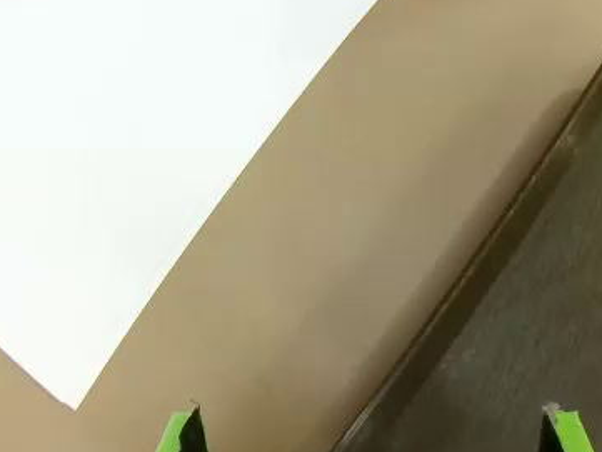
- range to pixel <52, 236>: 255 millimeters
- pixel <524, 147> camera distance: 271 millimeters
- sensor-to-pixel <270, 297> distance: 253 millimeters
